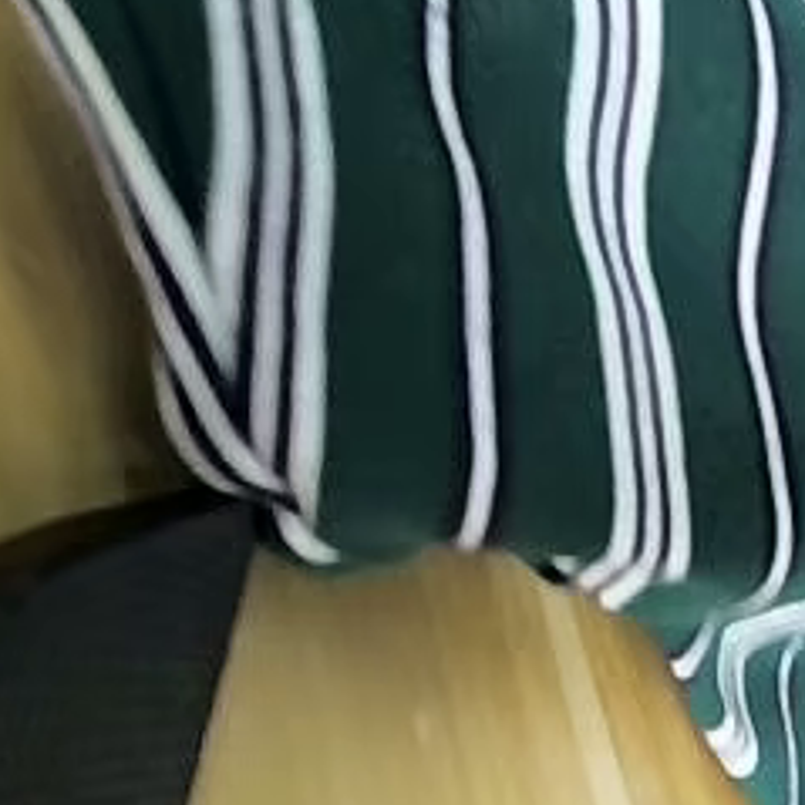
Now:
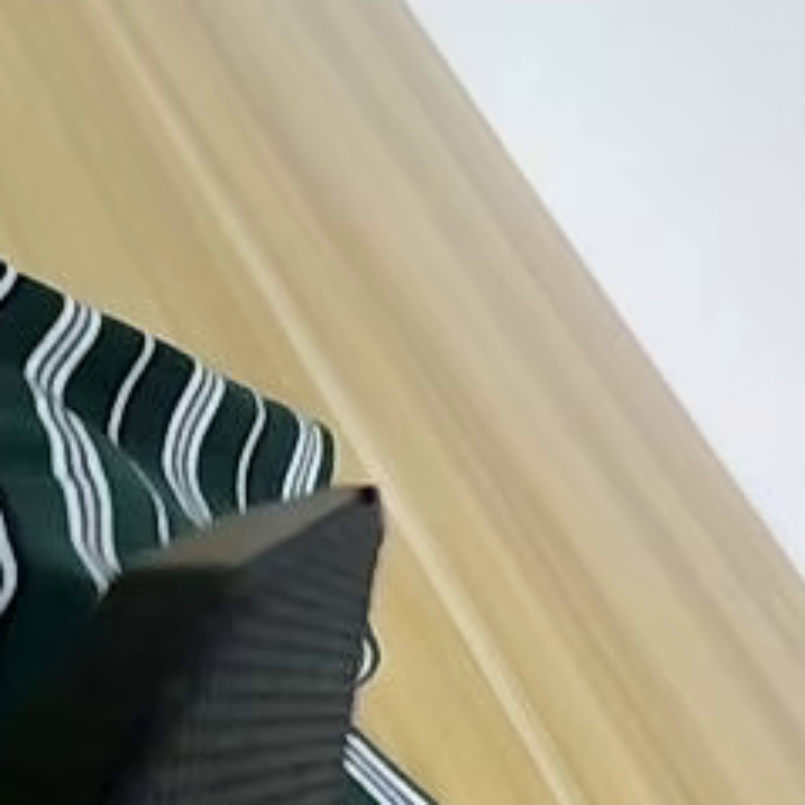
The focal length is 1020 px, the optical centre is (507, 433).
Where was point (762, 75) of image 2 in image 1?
out of view
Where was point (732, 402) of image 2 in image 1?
out of view
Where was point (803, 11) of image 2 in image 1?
out of view
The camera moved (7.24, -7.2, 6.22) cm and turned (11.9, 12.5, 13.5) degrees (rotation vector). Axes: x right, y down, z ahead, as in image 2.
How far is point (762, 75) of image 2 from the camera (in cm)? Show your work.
Match in image 1: out of view, so can't triangulate
Depth by eye ~ 59.8 cm
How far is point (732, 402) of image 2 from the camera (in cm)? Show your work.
Match in image 1: out of view, so can't triangulate
Depth by eye ~ 62.3 cm
